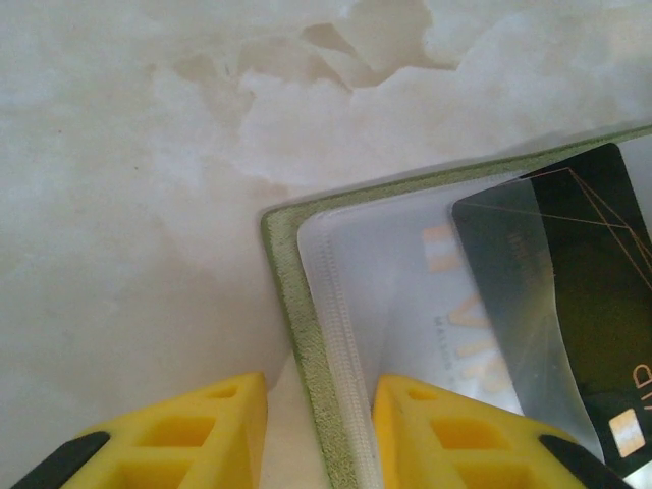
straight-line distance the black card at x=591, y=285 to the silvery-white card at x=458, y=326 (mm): 38
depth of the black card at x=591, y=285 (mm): 107
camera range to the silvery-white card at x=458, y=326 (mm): 106
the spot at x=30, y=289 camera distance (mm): 88
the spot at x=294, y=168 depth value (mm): 105
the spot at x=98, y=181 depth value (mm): 94
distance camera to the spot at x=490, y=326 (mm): 106
